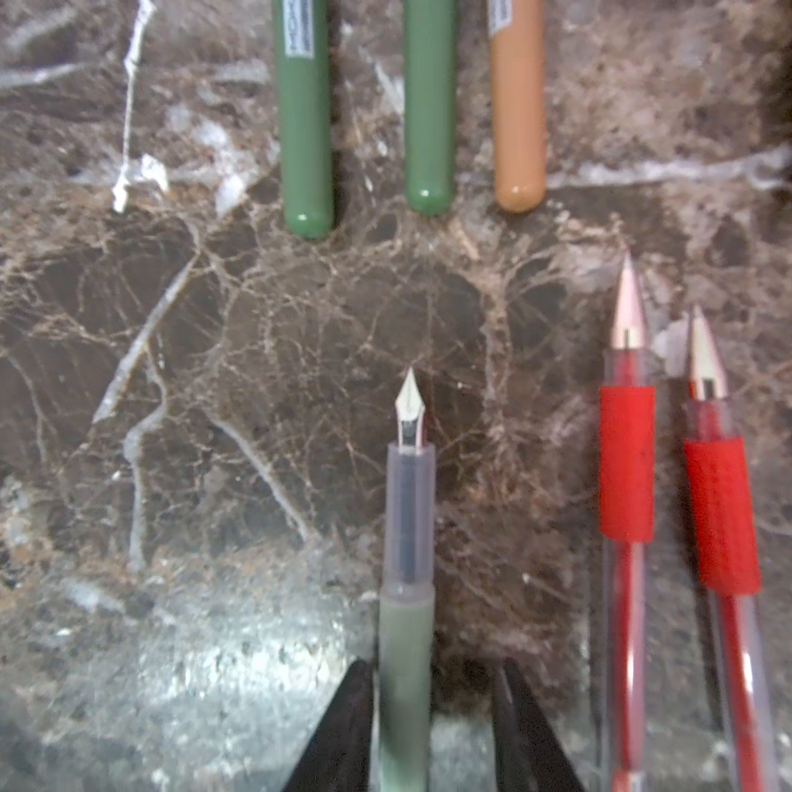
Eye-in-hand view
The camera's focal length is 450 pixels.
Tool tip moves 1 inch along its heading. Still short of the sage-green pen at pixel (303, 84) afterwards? yes
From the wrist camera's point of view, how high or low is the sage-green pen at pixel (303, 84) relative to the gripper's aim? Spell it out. up: four inches
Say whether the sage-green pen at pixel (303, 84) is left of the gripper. yes
